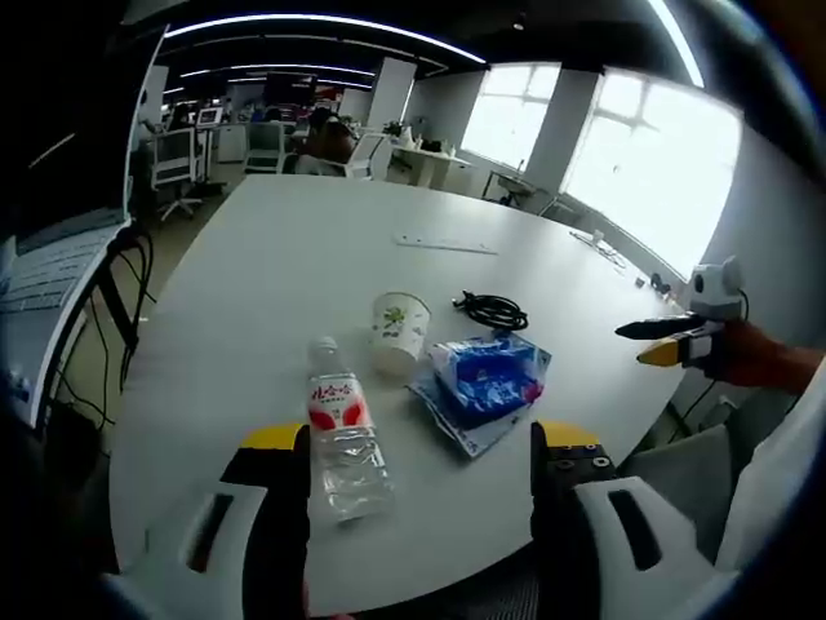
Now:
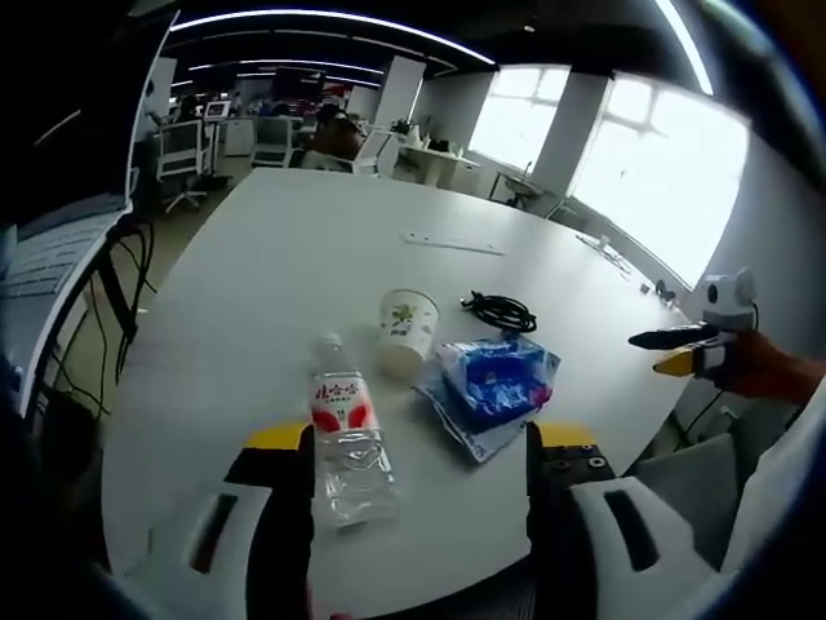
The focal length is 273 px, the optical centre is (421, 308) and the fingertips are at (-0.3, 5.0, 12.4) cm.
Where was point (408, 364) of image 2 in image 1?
[400, 365]
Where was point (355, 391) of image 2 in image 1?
[350, 391]
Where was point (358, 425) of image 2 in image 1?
[352, 423]
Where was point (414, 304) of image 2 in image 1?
[405, 306]
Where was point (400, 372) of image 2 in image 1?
[393, 372]
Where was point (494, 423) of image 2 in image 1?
[486, 419]
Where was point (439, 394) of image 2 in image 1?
[431, 392]
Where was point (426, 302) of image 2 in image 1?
[417, 304]
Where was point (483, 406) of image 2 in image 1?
[474, 403]
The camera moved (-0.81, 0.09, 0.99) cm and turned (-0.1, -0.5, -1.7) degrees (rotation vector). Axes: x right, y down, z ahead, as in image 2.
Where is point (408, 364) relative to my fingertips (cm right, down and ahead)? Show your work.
Match in image 1: (400, 365)
Lens distortion: small
Corrected for the turn = (400, 365) rotated by (0.1, 0.5, 1.7) degrees = (401, 364)
Shift in x = 401 - 408 = -7 px, too small to triangulate
Depth ≈ 27.7 cm
Right of the camera = (x - centre x) * depth / focal length = (408 - 421) * 27.7 / 273 = -1.3 cm
Down from the camera = (y - centre y) * depth / focal length = (364 - 308) * 27.7 / 273 = 5.7 cm
From the fingertips = (right, down, depth) - fingertips = (-1.3, 5.7, 27.7) - (-0.3, 5.0, 12.4) = (-1.0, 0.7, 15.3) cm
Between the fingers? no
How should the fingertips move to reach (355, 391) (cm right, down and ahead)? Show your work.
Match in image 1: (350, 391)
Lens distortion: small
Corrected for the turn = (350, 391) rotated by (0.1, 0.5, 1.7) degrees = (350, 388)
Shift in x = 350 - 355 = -5 px, too small to triangulate
Depth ≈ 20.2 cm
Right of the camera ≈ -5.1 cm
Down from the camera ≈ 6.5 cm
From the fingertips = (right, down, depth) - fingertips = (-5.1, 6.5, 20.2) - (-0.3, 5.0, 12.4) = (-4.8, 1.5, 7.8) cm
Between the fingers? no
